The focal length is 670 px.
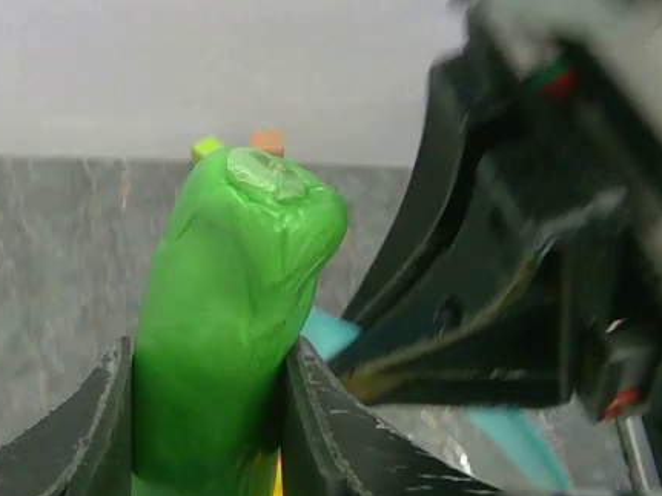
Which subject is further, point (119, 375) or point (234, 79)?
point (234, 79)

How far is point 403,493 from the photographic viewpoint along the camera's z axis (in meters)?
0.070

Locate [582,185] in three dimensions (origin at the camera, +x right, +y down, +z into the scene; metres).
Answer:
(0.044, -0.011, 0.127)

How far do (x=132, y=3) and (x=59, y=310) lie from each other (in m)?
0.271

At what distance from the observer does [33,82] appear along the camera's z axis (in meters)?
0.612

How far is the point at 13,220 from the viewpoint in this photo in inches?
22.20

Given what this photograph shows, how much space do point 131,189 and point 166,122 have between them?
3.44 inches

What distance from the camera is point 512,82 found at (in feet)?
0.462

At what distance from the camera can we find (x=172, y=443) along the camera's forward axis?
0.125 meters

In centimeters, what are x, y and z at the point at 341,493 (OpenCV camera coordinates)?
(0.1, 2.5, 6.9)

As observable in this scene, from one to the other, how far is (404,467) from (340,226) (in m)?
0.051

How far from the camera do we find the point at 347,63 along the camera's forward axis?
1.968 feet

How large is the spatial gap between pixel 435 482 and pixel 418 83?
569 millimetres

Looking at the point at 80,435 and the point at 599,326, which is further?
the point at 599,326

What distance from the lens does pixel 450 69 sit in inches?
5.80

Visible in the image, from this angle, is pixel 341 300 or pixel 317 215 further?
pixel 341 300

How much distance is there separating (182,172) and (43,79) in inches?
6.49

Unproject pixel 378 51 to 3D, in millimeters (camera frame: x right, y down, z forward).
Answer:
(38, -169, 590)

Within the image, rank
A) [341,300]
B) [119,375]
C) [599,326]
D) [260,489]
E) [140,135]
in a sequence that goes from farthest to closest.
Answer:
[140,135], [341,300], [599,326], [260,489], [119,375]

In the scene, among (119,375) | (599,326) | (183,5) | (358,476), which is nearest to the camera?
(358,476)

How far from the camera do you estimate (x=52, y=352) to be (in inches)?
18.46

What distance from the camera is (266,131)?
2.029ft
